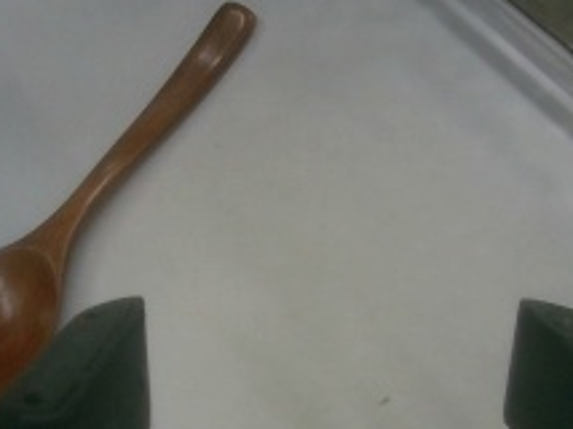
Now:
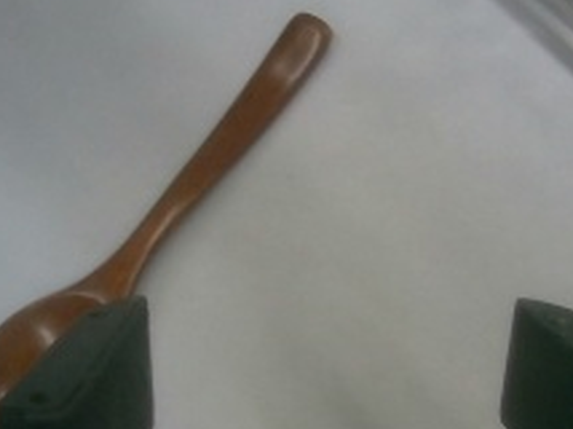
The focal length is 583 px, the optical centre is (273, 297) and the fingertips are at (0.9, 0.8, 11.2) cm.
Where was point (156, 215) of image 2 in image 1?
[94, 178]
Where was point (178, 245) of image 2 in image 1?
[115, 205]
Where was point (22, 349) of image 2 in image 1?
out of view
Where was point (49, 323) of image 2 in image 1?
out of view
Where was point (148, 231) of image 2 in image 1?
[86, 192]
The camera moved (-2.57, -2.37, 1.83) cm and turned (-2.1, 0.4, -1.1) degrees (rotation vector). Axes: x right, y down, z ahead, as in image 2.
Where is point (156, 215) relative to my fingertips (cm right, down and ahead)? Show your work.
Same point in image 1: (94, 178)
Lens distortion: small
Corrected for the turn = (94, 178) rotated by (2.1, -0.4, 1.1) degrees = (91, 152)
Disparity in x = 91 - 156 = -65 px
Pixels from centre = 91 - 273 = -182 px
Depth = (focal length * move right - pixels from centre * move ahead) / disparity = (583 * (-2.57) - (-182) * 1.83) / (-65) = (-1498.31 - (-333.06)) / (-65) = -1165.25 / (-65) = 17.9 cm
Right of the camera = (x - centre x) * depth / focal length = (156 - 273) * 17.9 / 583 = -3.6 cm
Down from the camera = (y - centre y) * depth / focal length = (215 - 297) * 17.9 / 583 = -2.5 cm
From the fingertips = (right, down, depth) - fingertips = (-3.6, -2.5, 17.9) - (0.9, 0.8, 11.2) = (-4.5, -3.3, 6.7) cm
Is that point where the fingertips would close? no
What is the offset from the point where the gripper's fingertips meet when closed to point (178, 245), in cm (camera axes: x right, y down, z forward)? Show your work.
Same point in image 1: (115, 205)
Lens distortion: small
Corrected for the turn = (115, 205) rotated by (2.1, -0.4, 1.1) degrees = (112, 180)
Disparity in x = 112 - 178 = -66 px
Pixels from centre = 112 - 273 = -161 px
Depth = (focal length * move right - pixels from centre * move ahead) / disparity = (583 * (-2.57) - (-161) * 1.83) / (-66) = (-1498.31 - (-294.63)) / (-66) = -1203.68 / (-66) = 18.2 cm
Right of the camera = (x - centre x) * depth / focal length = (178 - 273) * 18.2 / 583 = -3.0 cm
Down from the camera = (y - centre y) * depth / focal length = (245 - 297) * 18.2 / 583 = -1.6 cm
From the fingertips = (right, down, depth) - fingertips = (-3.0, -1.6, 18.2) - (0.9, 0.8, 11.2) = (-3.9, -2.4, 7.0) cm
Is that point where the fingertips would close? no
